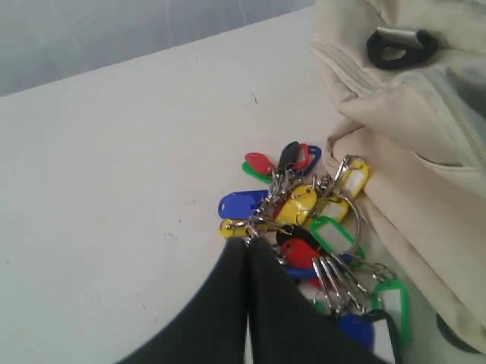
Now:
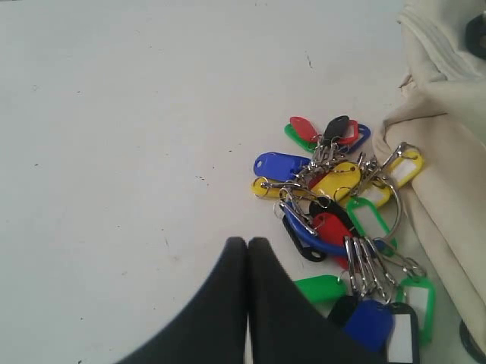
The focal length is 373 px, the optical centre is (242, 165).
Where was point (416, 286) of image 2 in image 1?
[388, 289]
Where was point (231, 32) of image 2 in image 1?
[179, 87]
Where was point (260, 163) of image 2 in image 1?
[223, 206]
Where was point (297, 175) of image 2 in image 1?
[257, 210]
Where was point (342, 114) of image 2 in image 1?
[292, 141]
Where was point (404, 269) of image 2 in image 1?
[374, 276]
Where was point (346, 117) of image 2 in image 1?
[296, 142]
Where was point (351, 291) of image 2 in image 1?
[329, 310]
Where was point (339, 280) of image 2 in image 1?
[315, 301]
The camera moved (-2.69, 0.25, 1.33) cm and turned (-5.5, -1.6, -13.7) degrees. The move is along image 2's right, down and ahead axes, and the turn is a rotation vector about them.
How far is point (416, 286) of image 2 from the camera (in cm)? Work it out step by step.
Match in image 1: (388, 289)
Lens distortion: small
Corrected for the turn = (388, 289) rotated by (5.5, 1.6, 13.7) degrees = (367, 283)
Disparity in x = 367 − 416 = -49 px
Pixels from centre = 367 − 242 = 125 px
Depth = (focal length × move right − pixels from centre × move ahead) ÷ disparity = (373 × (-2.69) − 125 × 1.33) ÷ (-49) = (-1003.37 − 166.25) ÷ (-49) = -1169.62 ÷ (-49) = 23.9 cm
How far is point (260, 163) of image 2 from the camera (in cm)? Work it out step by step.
Match in image 1: (223, 206)
Lens distortion: small
Corrected for the turn = (223, 206) rotated by (5.5, 1.6, 13.7) degrees = (229, 166)
Disparity in x = 229 − 260 = -31 px
Pixels from centre = 229 − 242 = -13 px
Depth = (focal length × move right − pixels from centre × move ahead) ÷ disparity = (373 × (-2.69) − (-13) × 1.33) ÷ (-31) = (-1003.37 − (-17.29)) ÷ (-31) = -986.08 ÷ (-31) = 31.8 cm
